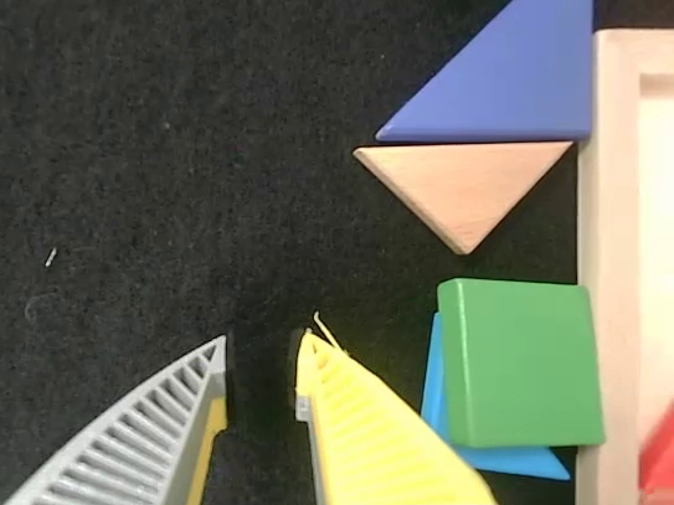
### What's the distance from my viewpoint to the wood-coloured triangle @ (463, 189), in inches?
4.9 in.

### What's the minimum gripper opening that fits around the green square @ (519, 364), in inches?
1.3 in.

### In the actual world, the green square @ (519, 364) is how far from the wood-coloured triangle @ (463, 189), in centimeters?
4.0 cm.

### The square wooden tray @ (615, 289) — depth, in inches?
5.0 in.

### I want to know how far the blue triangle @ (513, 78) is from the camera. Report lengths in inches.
5.0 in.

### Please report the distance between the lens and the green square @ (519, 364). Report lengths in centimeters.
12.3 cm.

